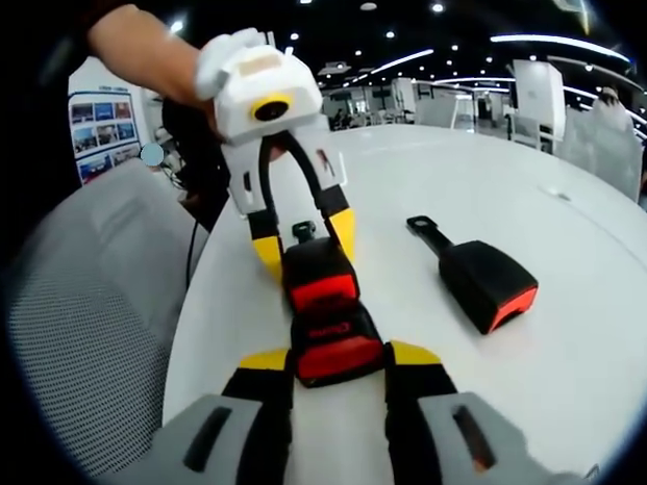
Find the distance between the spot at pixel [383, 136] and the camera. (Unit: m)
0.882
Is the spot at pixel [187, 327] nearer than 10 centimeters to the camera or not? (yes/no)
no
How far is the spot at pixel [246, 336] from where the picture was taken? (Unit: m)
0.148
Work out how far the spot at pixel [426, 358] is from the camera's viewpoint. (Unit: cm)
8.0
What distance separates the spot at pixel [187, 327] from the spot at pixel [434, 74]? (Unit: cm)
723.0
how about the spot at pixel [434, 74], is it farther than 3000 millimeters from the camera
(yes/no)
yes
